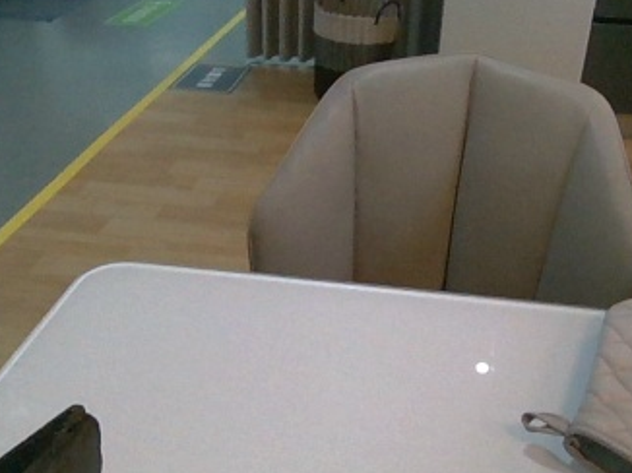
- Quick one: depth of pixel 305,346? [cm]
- Depth: 71 cm.
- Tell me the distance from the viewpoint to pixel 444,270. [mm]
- Approximately 947 mm.
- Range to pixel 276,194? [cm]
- I'd say 85 cm.
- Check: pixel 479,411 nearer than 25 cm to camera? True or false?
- False
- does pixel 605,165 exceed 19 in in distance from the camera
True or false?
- True
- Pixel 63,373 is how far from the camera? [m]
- 0.67 m from the camera.
